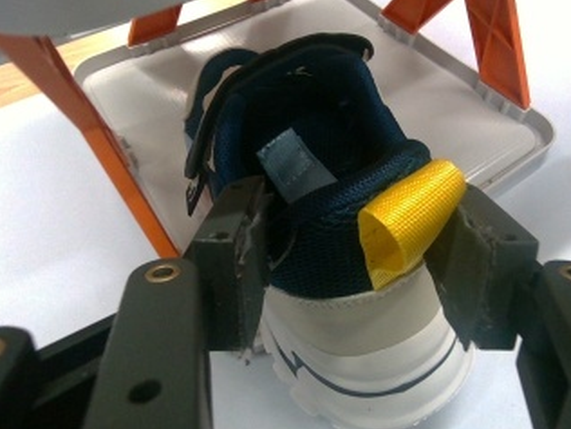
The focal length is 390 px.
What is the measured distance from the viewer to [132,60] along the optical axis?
1.073 feet

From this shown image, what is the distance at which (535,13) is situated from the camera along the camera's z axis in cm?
31.7

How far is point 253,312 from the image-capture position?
0.088 meters

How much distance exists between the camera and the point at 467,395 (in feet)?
0.551

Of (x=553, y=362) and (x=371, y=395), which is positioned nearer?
(x=553, y=362)

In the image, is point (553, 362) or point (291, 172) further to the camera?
point (291, 172)

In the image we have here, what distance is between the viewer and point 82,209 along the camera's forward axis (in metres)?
0.247

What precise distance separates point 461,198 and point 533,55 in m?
0.274

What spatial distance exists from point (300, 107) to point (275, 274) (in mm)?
61

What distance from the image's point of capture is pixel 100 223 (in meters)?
0.240

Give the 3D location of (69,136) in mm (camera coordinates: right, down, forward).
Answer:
(-147, -53, 283)

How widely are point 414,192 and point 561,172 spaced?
19.6 centimetres

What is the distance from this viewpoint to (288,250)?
0.100 metres

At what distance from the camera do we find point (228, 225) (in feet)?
0.277

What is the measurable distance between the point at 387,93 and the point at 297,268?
8.40 inches

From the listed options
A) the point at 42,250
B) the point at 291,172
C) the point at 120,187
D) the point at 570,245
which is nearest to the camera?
the point at 291,172

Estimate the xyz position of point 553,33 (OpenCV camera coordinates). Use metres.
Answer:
(0.221, -0.150, 0.301)

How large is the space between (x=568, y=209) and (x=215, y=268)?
223 millimetres

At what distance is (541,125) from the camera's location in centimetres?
24.1

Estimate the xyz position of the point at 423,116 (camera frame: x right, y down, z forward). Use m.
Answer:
(0.095, -0.067, 0.260)

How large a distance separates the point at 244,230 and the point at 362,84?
0.201 ft

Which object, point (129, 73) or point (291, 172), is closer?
point (291, 172)

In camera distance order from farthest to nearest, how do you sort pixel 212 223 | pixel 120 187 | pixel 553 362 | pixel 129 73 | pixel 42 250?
pixel 129 73
pixel 42 250
pixel 120 187
pixel 212 223
pixel 553 362
